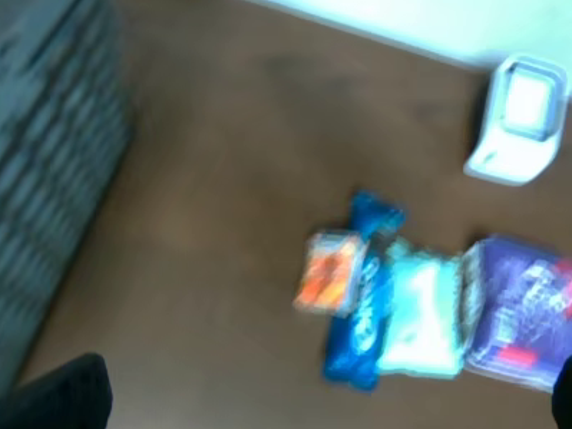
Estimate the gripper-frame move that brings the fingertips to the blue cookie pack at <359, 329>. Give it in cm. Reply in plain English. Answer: The hand-frame displacement from the fingertips to the blue cookie pack at <359, 329> is 2.9 cm right, 22.0 cm down and 27.9 cm forward.
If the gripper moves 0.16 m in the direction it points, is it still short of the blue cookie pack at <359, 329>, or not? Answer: yes
